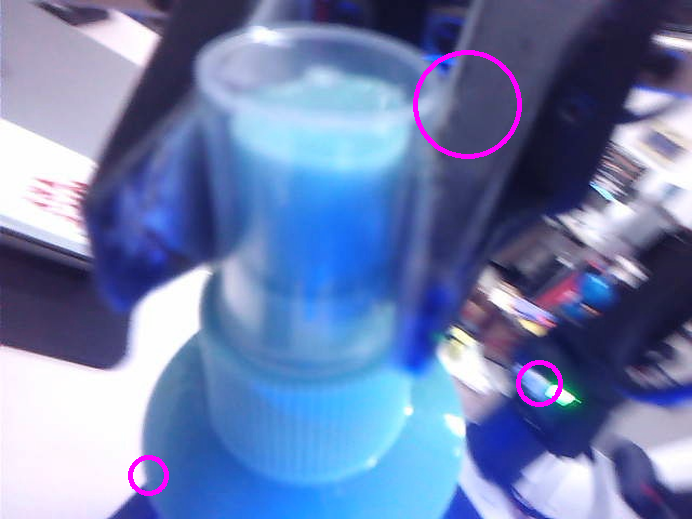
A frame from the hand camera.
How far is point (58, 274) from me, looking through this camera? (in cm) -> 27.3 cm
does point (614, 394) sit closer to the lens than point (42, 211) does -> No
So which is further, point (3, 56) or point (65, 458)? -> Point (3, 56)
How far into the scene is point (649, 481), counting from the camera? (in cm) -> 52.7 cm
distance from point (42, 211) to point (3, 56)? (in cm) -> 16.7 cm
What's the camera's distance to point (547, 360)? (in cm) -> 37.8 cm
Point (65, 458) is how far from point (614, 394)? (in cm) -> 33.4 cm
